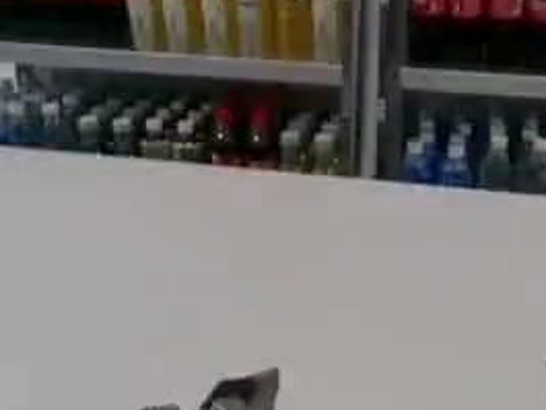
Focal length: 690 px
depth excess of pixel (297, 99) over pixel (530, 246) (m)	1.0
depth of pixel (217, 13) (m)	1.4
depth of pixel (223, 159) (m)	1.4
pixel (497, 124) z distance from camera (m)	1.4
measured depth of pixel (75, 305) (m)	0.5
